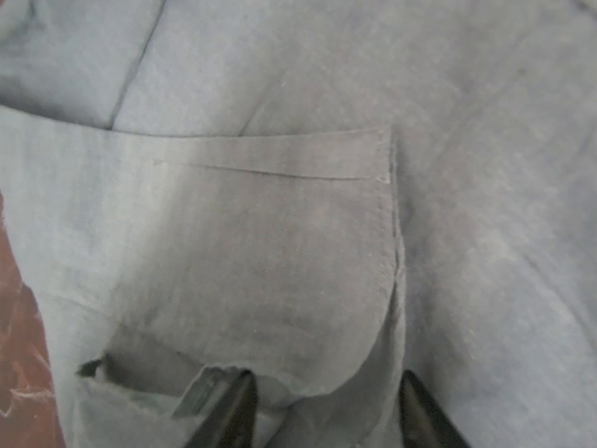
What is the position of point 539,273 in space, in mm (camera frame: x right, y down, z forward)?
(72, 14, 75)

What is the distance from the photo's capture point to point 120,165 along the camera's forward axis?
6.64 inches

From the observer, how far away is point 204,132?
142 millimetres

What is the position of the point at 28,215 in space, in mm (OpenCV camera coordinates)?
(-155, -4, 181)

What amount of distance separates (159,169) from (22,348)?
219mm

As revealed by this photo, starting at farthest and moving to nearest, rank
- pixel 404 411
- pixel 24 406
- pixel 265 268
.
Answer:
pixel 24 406
pixel 265 268
pixel 404 411

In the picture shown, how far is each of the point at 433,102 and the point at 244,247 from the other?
0.309 feet

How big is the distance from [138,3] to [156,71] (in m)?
0.036

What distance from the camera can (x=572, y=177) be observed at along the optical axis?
0.070 m

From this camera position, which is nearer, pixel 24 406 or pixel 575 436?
pixel 575 436

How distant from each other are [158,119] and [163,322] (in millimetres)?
101

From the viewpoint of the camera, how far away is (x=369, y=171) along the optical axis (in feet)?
0.331

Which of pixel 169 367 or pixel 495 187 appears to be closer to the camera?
pixel 495 187

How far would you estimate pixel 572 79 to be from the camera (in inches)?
2.78

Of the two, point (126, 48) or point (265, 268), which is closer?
point (265, 268)

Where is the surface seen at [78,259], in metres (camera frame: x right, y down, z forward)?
(-0.131, 0.021, 0.183)

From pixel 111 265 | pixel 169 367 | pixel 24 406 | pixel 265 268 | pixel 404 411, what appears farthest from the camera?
pixel 24 406

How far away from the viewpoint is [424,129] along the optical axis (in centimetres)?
9.1

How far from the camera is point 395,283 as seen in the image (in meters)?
0.095

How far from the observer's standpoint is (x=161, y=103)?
0.154 m

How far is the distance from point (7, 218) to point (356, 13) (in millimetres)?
220

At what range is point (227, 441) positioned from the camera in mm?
66

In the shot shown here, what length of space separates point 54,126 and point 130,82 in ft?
0.153
